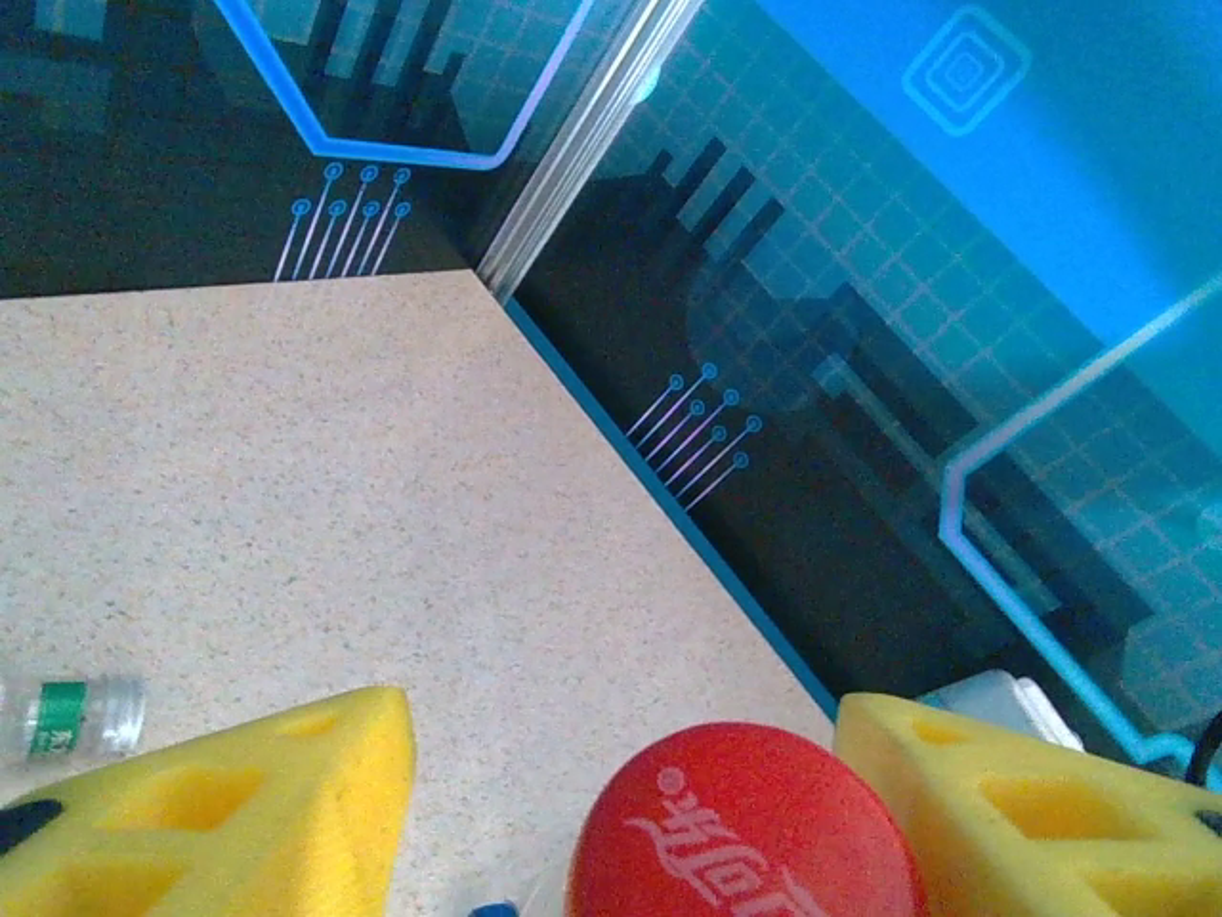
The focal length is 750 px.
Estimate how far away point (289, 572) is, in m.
0.524
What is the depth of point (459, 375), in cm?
75.9
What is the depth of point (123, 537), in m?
0.475
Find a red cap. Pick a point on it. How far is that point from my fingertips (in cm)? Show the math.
Where the fingertips would meet: pixel (621, 730), depth: about 9.3 cm
Red cap: pixel (736, 820), depth: about 6.8 cm
Forward = object depth - fingertip depth = 6.8 - 9.3 = -2.5 cm
Right of the fingertips: about 1.0 cm
Down from the fingertips: about -0.1 cm
Total distance = sqrt(forward^2 + right^2 + down^2) = sqrt((-2.5)^2 + 1.0^2 + (-0.1)^2) = 2.7 cm
